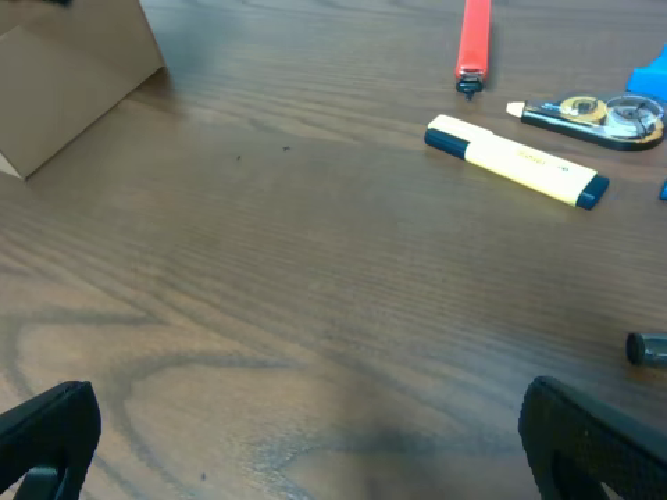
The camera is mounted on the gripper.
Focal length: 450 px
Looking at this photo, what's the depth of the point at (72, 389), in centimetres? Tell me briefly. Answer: The point at (72, 389) is at a depth of 8.8 cm.
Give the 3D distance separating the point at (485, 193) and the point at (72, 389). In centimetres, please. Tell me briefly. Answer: Straight-line distance, the point at (485, 193) to the point at (72, 389): 26.3 cm.
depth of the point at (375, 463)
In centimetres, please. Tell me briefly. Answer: The point at (375, 463) lies at roughly 19.9 cm from the camera.
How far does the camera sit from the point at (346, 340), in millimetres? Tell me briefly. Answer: The estimated depth of the point at (346, 340) from the camera is 239 mm.
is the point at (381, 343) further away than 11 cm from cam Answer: yes
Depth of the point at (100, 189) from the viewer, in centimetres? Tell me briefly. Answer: The range from the camera to the point at (100, 189) is 34.6 cm.
